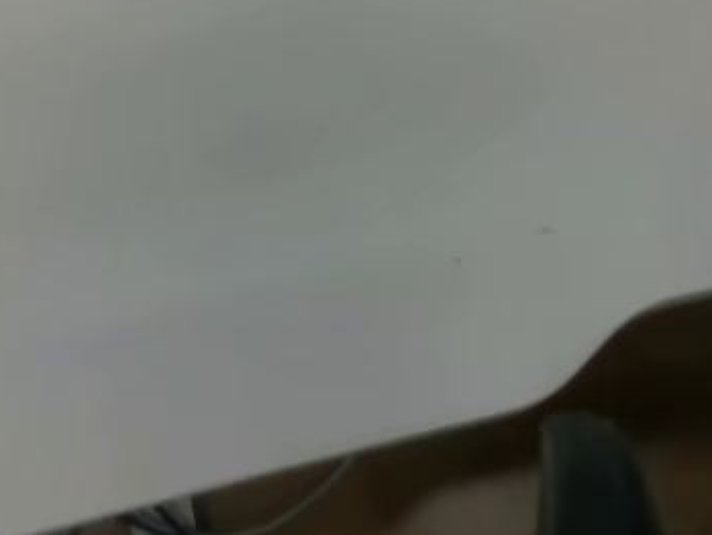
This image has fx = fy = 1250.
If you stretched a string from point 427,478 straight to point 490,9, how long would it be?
0.857 m
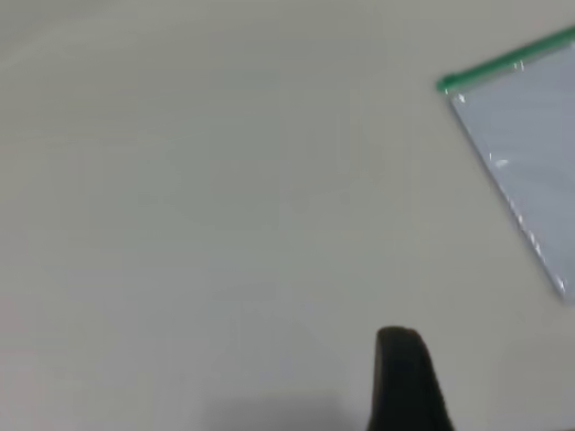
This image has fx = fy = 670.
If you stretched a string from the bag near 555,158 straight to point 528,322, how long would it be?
0.154 m
